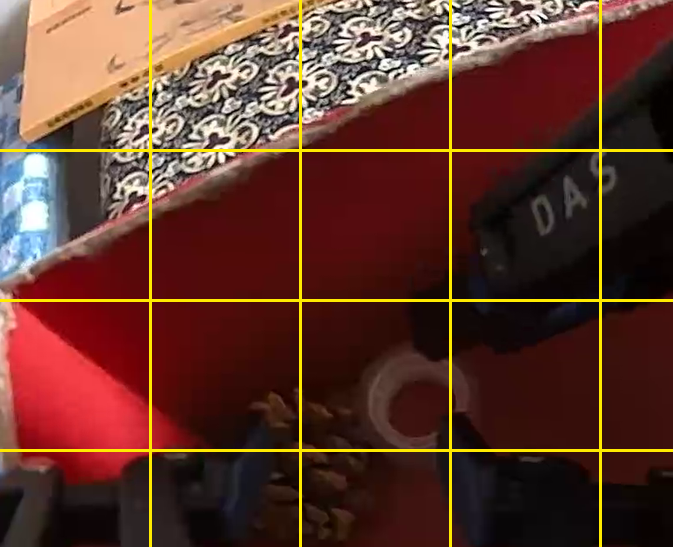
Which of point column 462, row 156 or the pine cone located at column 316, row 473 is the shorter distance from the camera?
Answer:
It looks like point column 462, row 156 is nearer.
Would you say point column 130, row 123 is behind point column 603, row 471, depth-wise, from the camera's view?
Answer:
Yes.
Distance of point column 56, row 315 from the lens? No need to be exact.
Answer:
It's 141mm away.
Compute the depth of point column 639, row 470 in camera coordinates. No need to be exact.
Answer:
Around 188mm.
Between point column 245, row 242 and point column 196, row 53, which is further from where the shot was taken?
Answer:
It's point column 196, row 53.
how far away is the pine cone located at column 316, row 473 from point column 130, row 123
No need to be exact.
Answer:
That's roughly 248mm.
